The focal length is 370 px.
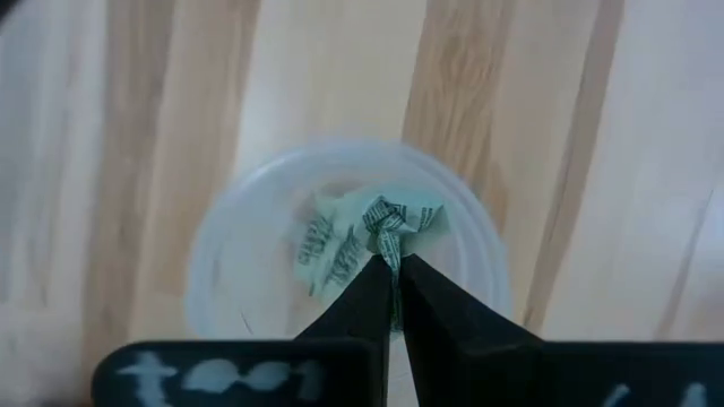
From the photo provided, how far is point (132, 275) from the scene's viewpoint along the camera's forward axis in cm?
20.1

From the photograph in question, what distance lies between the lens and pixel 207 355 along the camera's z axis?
0.034 m

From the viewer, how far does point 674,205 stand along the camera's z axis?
0.200 meters

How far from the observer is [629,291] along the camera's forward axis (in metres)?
0.203

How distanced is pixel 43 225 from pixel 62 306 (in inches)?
1.83

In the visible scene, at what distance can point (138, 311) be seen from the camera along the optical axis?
0.667 feet

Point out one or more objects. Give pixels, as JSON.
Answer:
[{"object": "clear plastic cup", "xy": [226, 271]}]

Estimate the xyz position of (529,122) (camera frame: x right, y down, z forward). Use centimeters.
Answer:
(8.8, -4.5, 19.5)

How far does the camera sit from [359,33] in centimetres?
19.0

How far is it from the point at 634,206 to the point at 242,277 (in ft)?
0.718

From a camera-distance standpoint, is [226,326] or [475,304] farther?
[226,326]

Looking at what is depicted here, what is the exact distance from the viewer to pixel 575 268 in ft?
0.665

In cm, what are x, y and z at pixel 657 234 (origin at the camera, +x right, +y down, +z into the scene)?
(16.3, 1.5, 20.1)

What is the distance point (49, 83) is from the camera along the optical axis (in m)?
0.191

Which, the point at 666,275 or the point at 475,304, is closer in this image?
the point at 475,304

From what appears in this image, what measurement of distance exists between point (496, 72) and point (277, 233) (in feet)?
0.474

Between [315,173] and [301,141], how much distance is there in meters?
0.018
